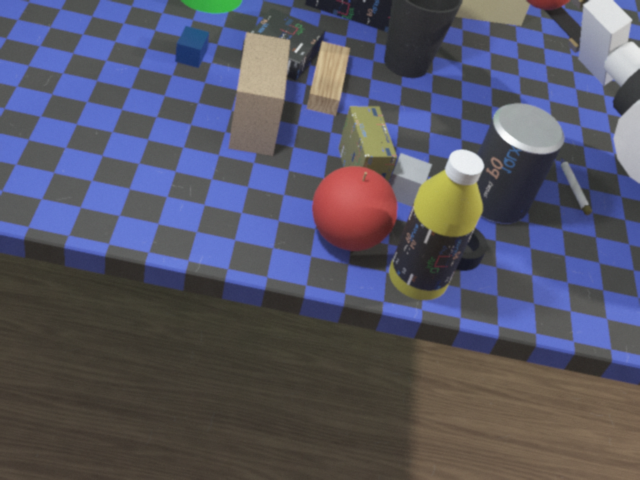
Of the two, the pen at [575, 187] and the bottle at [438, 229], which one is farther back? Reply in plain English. That would be the pen.
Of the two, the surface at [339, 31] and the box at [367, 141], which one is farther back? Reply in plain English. That would be the surface at [339, 31].
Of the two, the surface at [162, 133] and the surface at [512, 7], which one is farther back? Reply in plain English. That would be the surface at [512, 7].
